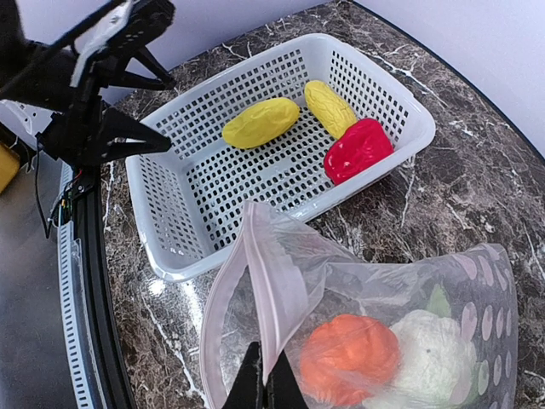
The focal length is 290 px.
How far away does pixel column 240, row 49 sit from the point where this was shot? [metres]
Roughly 0.604 metres.
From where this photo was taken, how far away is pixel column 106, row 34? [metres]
Roughly 0.154 metres.
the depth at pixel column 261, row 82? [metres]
Roughly 0.421 metres.
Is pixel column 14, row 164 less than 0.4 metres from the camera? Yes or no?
No.
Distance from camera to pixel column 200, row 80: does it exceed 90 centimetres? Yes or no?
No.
